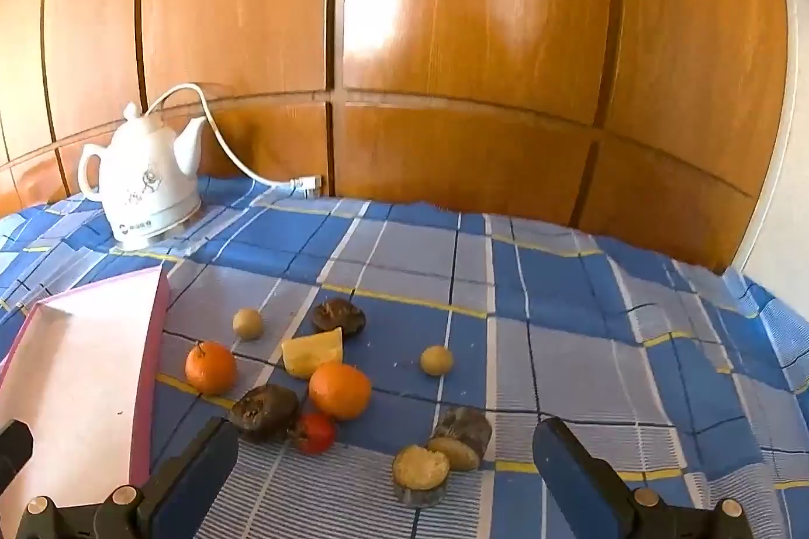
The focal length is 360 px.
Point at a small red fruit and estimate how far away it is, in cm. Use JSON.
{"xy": [315, 430], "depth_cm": 21.0}
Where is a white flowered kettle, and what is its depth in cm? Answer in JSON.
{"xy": [147, 190], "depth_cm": 37.4}
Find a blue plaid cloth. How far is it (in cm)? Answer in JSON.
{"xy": [683, 375], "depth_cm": 26.0}
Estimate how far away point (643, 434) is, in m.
0.227
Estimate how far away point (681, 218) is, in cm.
44.0
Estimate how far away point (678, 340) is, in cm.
28.0
